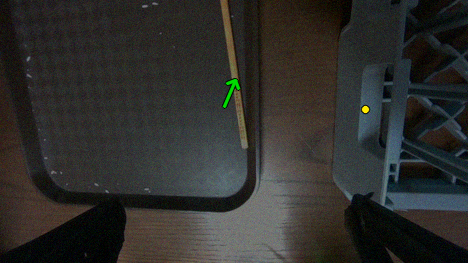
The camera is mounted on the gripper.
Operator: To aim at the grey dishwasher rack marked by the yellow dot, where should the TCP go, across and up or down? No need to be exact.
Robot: right 0.10 m, up 0.01 m
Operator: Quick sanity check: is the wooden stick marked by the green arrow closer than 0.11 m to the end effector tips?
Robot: no
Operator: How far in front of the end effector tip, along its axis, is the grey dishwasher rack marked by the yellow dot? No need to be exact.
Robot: about 0.10 m
